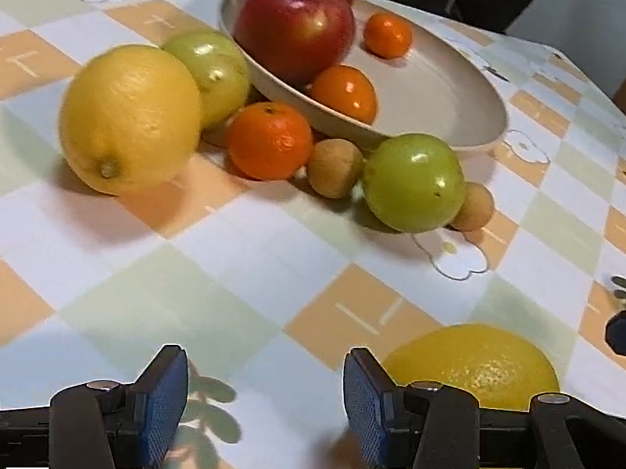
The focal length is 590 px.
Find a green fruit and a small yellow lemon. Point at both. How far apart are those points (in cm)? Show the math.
Green fruit: pixel (411, 182), depth ≈ 24.2 cm
Small yellow lemon: pixel (128, 122), depth ≈ 19.4 cm
Offset in the image plane ≈ 11.0 cm
Depth offset = 24.2 - 19.4 = 4.8 cm
Straight-line distance = √(offset in the image plane² + depth offset²) = √(11.0² + 4.8²) = 12.0 cm
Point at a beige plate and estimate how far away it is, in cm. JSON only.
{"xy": [432, 90], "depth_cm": 38.8}
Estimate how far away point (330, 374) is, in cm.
19.9
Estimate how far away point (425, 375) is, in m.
0.162
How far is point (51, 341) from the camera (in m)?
0.174
